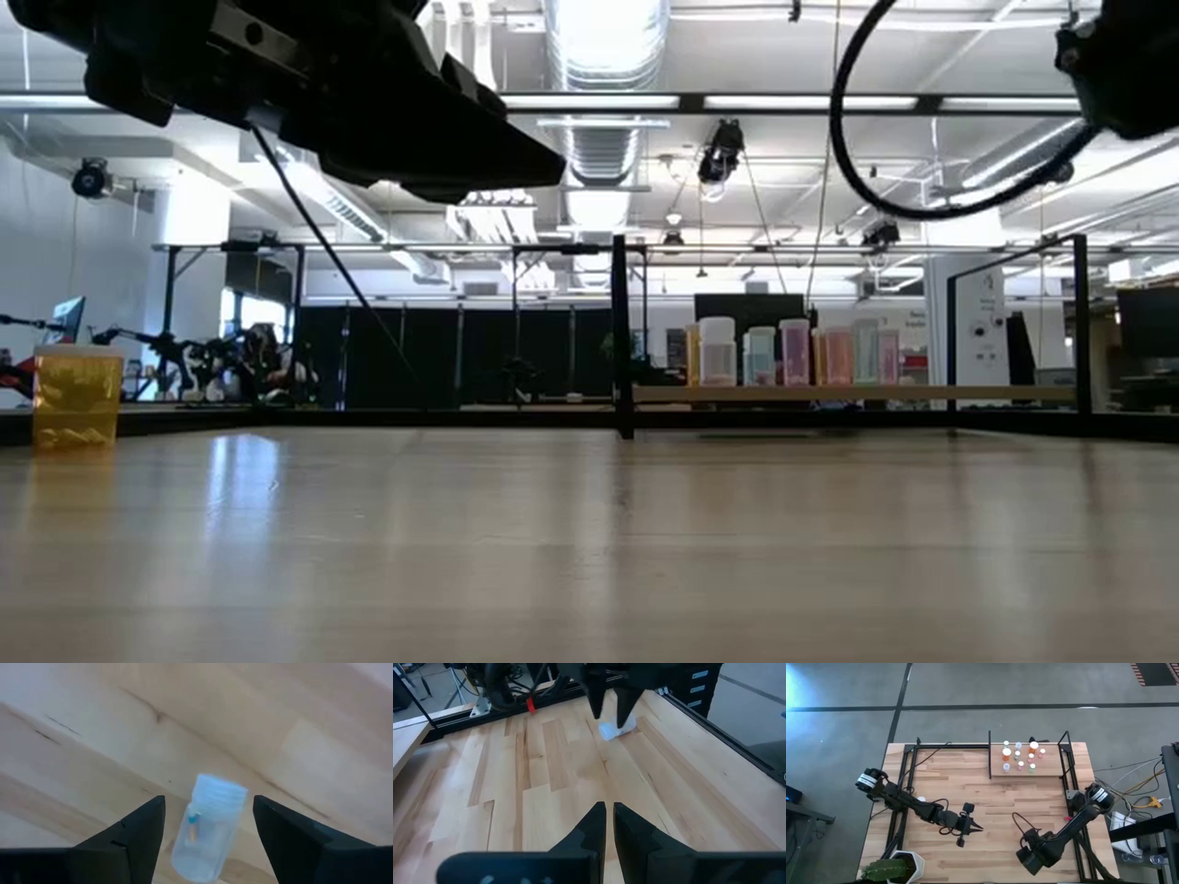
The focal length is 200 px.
[request] Compute the depth of point (135, 821) in camera coordinates. No need to be exact. Don't use digits.
[reply] seventy-four millimetres
[request] What's the distance to point (338, 730) from the camera position? No need to be exact. Don't use digits.
[reply] one hundred thirty-eight millimetres
[request] From the camera, how far is point (215, 714)? No need to be exact. Don't use digits.
[reply] one hundred thirty-five millimetres
[request] the depth at point (349, 828)? No need to be exact. Don't use digits.
[reply] one hundred fifty-three millimetres
[request] Measure point (349, 828) to point (338, 730), straight line. No need to be exact. Don't use digits.
[reply] seventy-seven millimetres
[request] Work out which of point (133, 757) and point (144, 867) is closer to the camera.
[reply] point (144, 867)
